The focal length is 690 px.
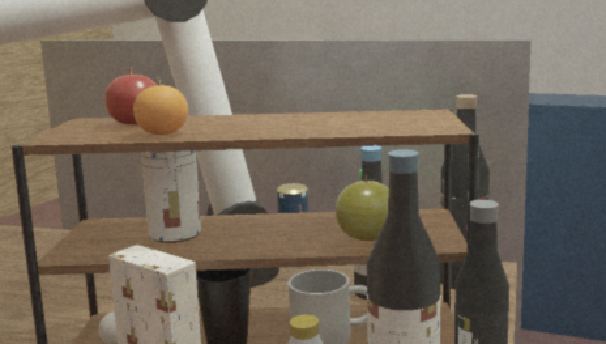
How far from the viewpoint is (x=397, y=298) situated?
0.678 metres

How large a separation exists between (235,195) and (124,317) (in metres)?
0.353

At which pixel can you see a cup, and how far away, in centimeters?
[225, 308], 87.7 centimeters

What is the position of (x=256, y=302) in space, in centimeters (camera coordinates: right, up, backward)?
(-6.9, -19.9, -106.5)

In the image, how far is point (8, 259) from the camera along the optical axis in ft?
4.244

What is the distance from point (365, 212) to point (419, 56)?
24.36 inches

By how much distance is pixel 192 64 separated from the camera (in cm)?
103.3

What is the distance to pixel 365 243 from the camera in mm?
852

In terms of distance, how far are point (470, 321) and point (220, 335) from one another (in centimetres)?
32.5

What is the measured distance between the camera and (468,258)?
748mm

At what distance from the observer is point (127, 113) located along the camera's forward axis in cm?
86.7

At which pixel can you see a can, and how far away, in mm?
(171, 195), 866 mm

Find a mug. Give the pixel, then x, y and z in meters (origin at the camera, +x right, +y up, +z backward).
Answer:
(325, 304), at (0.030, -0.166, -0.873)

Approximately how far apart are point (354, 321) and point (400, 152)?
0.321m

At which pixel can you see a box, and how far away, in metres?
[158,335], 0.748 metres

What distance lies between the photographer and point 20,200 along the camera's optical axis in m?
0.806

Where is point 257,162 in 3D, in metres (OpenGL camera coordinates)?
(-0.097, 0.020, -1.523)

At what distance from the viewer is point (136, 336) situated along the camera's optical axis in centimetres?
77.5
